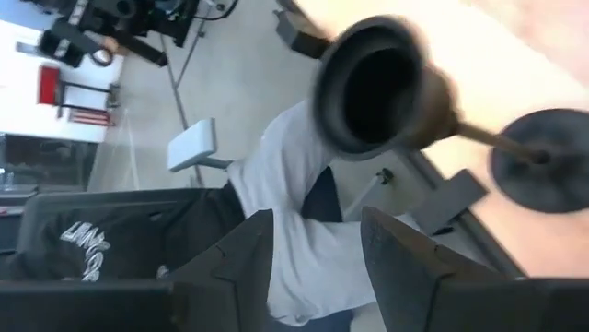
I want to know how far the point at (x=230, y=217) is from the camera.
about 79.6 cm
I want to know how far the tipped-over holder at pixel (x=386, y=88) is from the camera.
about 8.7 cm
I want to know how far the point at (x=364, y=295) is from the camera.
about 66.6 cm
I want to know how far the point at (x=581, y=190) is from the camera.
about 18.3 cm
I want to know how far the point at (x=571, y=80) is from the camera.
about 19.4 cm
